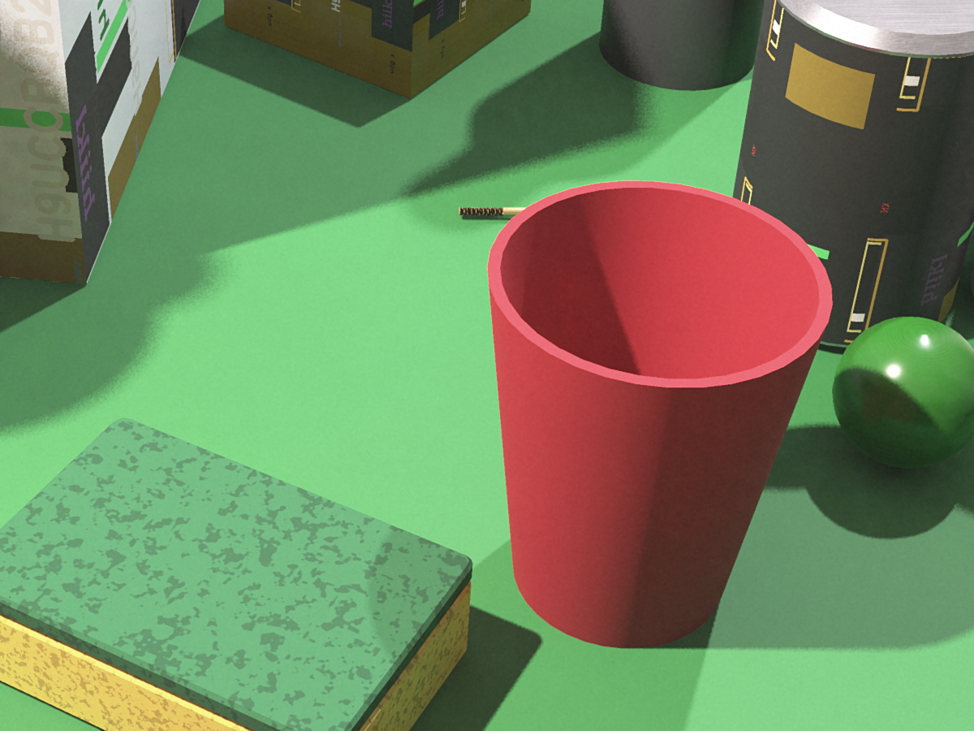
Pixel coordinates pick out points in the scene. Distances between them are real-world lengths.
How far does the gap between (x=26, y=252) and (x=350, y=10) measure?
0.162 metres

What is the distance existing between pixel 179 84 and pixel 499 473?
0.232 metres

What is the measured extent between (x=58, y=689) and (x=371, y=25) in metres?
0.305

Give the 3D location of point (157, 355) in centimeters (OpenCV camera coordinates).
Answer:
(-9.8, -0.3, 55.4)

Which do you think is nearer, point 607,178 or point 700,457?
point 700,457

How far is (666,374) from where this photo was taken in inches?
19.31

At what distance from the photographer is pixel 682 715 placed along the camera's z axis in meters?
0.458

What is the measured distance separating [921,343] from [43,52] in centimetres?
25.9

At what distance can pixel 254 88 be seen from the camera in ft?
2.215

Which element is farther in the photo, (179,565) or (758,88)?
(758,88)

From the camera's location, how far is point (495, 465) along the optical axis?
1.722 feet

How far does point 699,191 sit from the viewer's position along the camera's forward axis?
1.521 ft

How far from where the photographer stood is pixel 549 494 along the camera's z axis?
0.443 meters

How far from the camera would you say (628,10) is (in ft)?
2.234

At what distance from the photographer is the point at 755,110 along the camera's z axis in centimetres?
55.2

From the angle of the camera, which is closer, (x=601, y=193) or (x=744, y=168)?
(x=601, y=193)

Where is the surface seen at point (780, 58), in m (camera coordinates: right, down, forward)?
(0.084, -0.087, 0.530)
